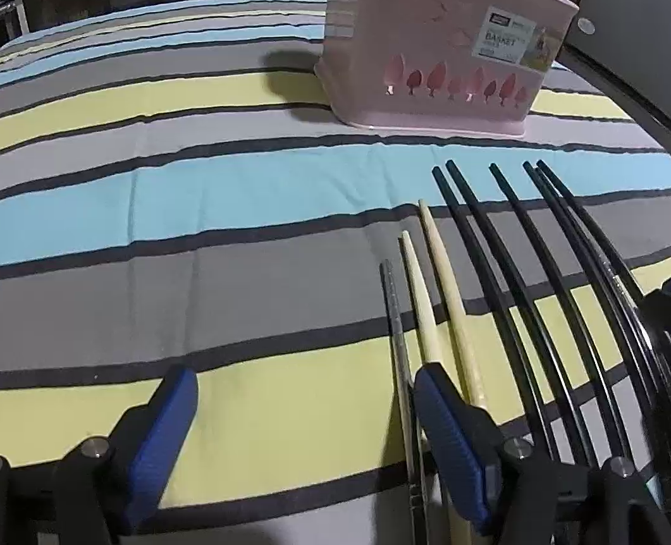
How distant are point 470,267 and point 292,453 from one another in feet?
0.347

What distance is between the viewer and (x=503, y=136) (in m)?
0.240

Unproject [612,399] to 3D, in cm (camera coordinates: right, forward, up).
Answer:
(12.5, 13.5, -5.6)

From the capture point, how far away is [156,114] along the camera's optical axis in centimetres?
19.9

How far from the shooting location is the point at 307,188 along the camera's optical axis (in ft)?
0.576

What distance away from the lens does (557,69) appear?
0.366 m

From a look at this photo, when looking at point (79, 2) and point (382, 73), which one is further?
point (79, 2)

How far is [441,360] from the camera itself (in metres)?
0.133

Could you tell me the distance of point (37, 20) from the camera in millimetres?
782

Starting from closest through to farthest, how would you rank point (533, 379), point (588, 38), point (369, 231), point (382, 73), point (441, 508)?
point (441, 508) < point (533, 379) < point (369, 231) < point (382, 73) < point (588, 38)

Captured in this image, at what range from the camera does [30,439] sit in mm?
92

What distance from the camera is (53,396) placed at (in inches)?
4.06

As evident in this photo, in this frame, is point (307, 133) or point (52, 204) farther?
point (307, 133)

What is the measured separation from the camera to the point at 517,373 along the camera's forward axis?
0.137m

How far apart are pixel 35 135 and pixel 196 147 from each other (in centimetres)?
11.7

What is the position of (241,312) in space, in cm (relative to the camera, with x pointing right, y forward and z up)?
(-3.3, 13.5, -1.4)

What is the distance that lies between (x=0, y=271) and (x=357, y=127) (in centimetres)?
20.3

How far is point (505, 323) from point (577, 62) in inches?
48.23

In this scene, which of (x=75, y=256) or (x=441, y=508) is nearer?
(x=441, y=508)

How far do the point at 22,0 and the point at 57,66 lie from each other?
857mm

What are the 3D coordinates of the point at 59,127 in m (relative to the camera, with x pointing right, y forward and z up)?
(-0.168, 0.184, 0.090)

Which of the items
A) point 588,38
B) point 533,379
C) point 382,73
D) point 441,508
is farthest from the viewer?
point 588,38

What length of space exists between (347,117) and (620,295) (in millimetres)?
187
